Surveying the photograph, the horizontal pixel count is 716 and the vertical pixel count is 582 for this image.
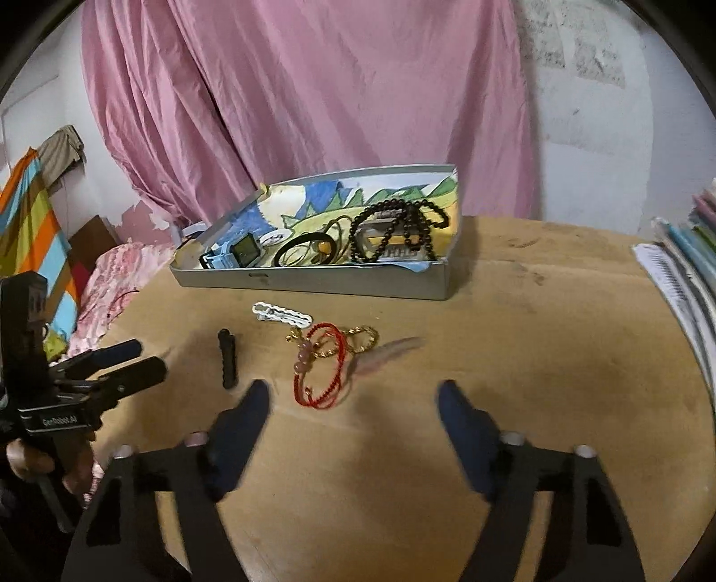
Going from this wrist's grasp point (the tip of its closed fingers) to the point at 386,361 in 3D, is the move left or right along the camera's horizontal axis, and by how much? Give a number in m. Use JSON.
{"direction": "right", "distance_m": 0.020}

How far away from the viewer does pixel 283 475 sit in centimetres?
13.6

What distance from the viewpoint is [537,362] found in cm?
14.7

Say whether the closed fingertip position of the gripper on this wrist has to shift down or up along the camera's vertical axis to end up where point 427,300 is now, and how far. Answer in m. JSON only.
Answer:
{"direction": "up", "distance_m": 0.046}

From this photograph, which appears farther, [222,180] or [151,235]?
[151,235]

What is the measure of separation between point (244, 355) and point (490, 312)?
196 millimetres

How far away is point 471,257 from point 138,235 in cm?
232.1

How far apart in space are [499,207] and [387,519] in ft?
2.779

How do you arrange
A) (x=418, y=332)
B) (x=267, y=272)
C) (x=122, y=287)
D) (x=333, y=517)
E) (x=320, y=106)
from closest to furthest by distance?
(x=333, y=517), (x=418, y=332), (x=267, y=272), (x=320, y=106), (x=122, y=287)

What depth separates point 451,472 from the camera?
0.389 feet

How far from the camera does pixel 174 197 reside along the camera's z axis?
1009 millimetres

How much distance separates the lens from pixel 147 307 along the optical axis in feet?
1.082

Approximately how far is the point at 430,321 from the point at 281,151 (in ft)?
2.845

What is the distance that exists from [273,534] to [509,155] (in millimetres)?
866

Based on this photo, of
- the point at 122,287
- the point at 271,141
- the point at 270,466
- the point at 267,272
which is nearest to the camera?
the point at 270,466

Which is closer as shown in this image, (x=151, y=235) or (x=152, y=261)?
(x=152, y=261)

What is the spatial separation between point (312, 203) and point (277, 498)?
1.296ft

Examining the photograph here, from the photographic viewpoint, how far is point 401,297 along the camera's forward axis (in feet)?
0.701

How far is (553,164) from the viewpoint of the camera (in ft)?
1.901

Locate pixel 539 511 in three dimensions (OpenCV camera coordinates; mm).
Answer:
(92, 99, 85)

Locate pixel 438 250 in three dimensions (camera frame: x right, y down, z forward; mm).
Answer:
(77, -55, 237)

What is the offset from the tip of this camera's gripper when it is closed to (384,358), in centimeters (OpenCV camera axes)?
(1.9, -0.6, 5.2)

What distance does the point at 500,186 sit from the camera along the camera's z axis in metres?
0.663

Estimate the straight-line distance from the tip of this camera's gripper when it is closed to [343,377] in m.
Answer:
0.050

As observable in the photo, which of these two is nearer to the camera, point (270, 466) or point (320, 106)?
point (270, 466)

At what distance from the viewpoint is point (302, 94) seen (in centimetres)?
65.9

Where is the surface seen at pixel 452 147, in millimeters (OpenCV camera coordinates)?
(275, -459, 636)
